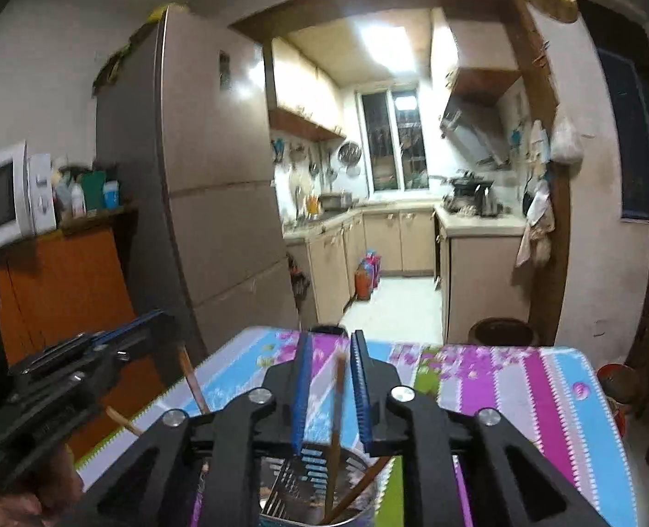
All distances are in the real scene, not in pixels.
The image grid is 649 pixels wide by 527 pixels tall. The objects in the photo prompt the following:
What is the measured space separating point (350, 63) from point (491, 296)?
2491mm

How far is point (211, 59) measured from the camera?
2.495ft

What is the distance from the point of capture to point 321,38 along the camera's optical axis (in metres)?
1.758

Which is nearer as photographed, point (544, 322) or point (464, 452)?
point (464, 452)

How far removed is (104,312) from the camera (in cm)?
69.9

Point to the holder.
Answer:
(317, 499)

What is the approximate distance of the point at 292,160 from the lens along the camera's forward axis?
8.646 feet

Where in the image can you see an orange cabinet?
(63, 283)

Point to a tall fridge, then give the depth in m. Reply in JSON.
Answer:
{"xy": [220, 177], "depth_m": 0.886}

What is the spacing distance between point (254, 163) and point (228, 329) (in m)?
0.637

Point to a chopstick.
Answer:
(191, 379)

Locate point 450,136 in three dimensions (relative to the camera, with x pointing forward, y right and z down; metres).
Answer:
(2.712, 1.397, -1.433)

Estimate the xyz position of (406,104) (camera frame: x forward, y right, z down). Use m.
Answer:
(2.926, 0.966, -1.937)

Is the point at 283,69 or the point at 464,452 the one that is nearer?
the point at 464,452

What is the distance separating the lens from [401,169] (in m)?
3.188

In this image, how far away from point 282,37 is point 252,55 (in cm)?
109.8

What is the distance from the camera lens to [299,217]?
262.8 cm

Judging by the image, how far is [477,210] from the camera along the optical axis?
1.624m

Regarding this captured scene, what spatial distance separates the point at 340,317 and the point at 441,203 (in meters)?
1.469

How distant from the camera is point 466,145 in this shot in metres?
2.102

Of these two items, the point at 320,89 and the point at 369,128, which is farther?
the point at 369,128
